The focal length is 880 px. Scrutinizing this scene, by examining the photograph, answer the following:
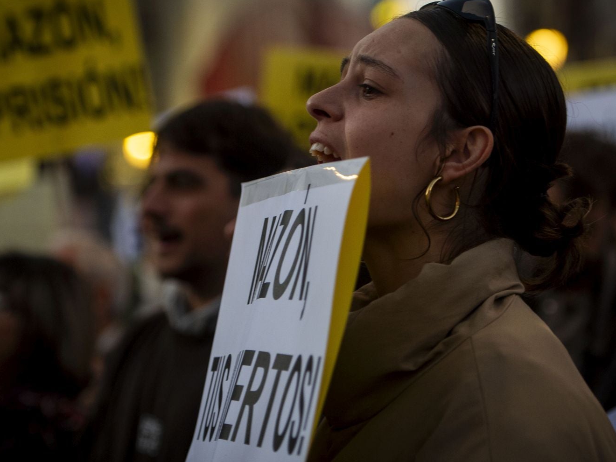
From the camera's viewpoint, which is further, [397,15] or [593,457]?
[397,15]

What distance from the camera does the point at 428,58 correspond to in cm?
168

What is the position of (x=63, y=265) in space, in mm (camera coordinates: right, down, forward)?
(-1135, 161, 4086)

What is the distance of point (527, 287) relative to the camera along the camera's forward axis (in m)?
1.84

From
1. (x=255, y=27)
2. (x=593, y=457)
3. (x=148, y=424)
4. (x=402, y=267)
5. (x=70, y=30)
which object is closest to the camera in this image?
(x=593, y=457)

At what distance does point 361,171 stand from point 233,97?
6.72ft

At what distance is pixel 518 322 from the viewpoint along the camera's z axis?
5.18 feet

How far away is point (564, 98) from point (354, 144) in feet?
1.55

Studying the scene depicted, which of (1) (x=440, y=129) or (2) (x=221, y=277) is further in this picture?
(2) (x=221, y=277)

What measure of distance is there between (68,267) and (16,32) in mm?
1310

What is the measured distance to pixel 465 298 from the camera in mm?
1574

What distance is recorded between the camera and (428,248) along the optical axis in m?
1.70

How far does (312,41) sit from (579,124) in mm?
11657

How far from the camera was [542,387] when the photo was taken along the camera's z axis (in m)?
1.45

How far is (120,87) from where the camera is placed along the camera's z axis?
4383 millimetres

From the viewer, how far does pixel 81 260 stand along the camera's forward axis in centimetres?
597

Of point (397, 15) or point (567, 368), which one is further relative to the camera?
point (397, 15)

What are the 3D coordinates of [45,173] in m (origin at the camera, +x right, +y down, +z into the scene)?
(-3.58, -0.78, 12.01)

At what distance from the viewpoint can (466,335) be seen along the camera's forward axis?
155 cm

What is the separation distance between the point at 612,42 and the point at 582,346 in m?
17.0

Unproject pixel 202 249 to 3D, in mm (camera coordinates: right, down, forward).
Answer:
(-353, 63, 2929)

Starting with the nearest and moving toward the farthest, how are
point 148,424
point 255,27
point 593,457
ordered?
1. point 593,457
2. point 148,424
3. point 255,27

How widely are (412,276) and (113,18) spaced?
10.3 ft
